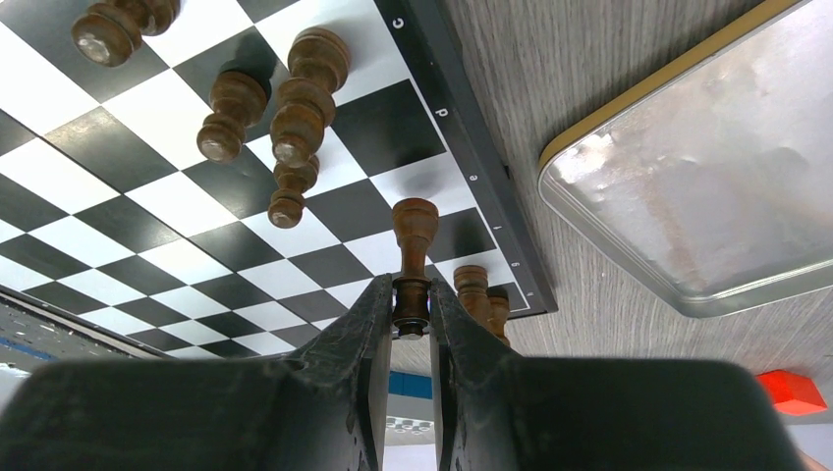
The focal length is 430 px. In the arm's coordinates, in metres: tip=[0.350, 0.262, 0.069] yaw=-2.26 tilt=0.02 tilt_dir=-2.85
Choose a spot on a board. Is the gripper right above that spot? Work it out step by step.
Board: pixel (146, 197)
Where the gripper would land: (410, 284)
Gap right in the picture ≈ -0.106 m
Gap up in the picture ≈ 0.005 m
Picture right, in the arm's axes = (cos(yaw), sin(yaw)) = (cos(-2.26), sin(-2.26)) = (-0.636, -0.772)
Picture up, in the arm's axes = (-sin(yaw), cos(yaw)) = (0.772, -0.636)
Move = gap right × picture right + gap up × picture up = -0.106 × (-0.636, -0.772) + 0.005 × (0.772, -0.636) = (0.071, 0.079) m
Goal = tip + move = (0.350, 0.262) + (0.071, 0.079) = (0.421, 0.341) m
Length of the move = √(0.071² + 0.079²) = 0.106 m
Lined up (within 0.02 m)? 0.106 ≥ 0.02, so no
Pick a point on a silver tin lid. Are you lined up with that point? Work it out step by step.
Silver tin lid: pixel (708, 177)
Where the gripper would land: (410, 284)
Gap right in the picture ≈ 0.125 m
Gap up in the picture ≈ 0.006 m
Picture right, in the arm's axes = (cos(yaw), sin(yaw)) = (cos(-2.26), sin(-2.26)) = (-0.636, -0.772)
Picture up, in the arm's axes = (-sin(yaw), cos(yaw)) = (0.772, -0.636)
Move = gap right × picture right + gap up × picture up = 0.125 × (-0.636, -0.772) + 0.006 × (0.772, -0.636) = (-0.075, -0.100) m
Goal = tip + move = (0.350, 0.262) + (-0.075, -0.100) = (0.275, 0.162) m
Length of the move = √((-0.075)² + (-0.100)²) = 0.125 m
Lined up (within 0.02 m)? 0.125 ≥ 0.02, so no
